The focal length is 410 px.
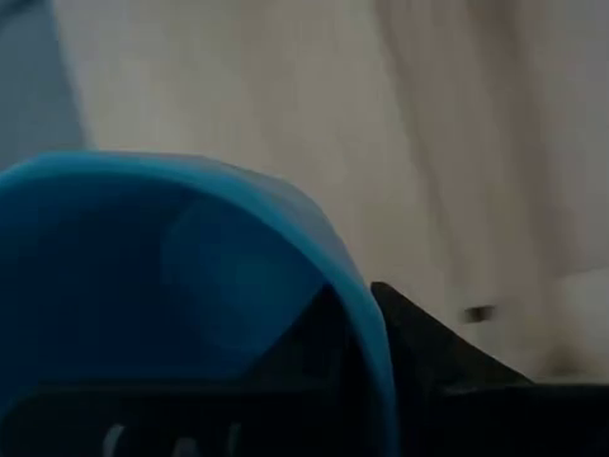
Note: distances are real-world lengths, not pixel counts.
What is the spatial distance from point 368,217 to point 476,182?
0.507 ft

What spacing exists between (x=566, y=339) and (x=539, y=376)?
36mm

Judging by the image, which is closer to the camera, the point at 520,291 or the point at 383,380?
the point at 383,380

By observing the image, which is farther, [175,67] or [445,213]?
[445,213]

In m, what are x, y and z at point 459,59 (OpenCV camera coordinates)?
(0.119, -0.129, 0.307)

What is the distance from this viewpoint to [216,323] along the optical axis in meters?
0.15

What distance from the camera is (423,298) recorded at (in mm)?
191

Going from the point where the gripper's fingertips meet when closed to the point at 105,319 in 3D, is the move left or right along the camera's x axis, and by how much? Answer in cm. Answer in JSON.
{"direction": "left", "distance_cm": 7.5}

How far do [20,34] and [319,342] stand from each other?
87.61 inches

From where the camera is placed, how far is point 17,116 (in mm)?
1827

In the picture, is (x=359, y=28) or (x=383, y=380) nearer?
(x=383, y=380)

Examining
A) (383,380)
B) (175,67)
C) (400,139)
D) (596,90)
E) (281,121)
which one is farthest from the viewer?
(596,90)

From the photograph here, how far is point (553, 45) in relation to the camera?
0.28 m

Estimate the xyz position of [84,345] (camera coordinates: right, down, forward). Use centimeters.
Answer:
(-6.3, 3.3, 11.9)

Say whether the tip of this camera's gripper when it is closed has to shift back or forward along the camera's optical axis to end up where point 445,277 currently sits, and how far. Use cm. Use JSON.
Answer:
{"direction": "forward", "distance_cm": 7.7}

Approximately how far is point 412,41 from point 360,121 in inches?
6.62

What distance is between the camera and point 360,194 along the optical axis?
19.9 centimetres

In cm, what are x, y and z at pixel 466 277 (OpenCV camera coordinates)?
(12.9, 3.9, 32.0)

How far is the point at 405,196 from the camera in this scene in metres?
0.19

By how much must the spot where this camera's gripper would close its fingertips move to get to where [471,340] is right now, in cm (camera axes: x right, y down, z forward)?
(11.9, 7.0, 21.4)

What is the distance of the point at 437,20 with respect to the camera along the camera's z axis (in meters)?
0.31

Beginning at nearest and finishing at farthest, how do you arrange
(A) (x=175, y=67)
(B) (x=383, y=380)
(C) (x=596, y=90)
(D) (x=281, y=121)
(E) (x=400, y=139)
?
(B) (x=383, y=380)
(E) (x=400, y=139)
(D) (x=281, y=121)
(A) (x=175, y=67)
(C) (x=596, y=90)

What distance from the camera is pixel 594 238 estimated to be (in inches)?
11.07

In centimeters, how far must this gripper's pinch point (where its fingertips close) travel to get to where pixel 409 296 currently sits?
9.2

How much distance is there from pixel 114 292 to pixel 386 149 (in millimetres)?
129

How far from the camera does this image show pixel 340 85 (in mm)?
198

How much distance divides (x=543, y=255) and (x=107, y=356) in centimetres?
29.3
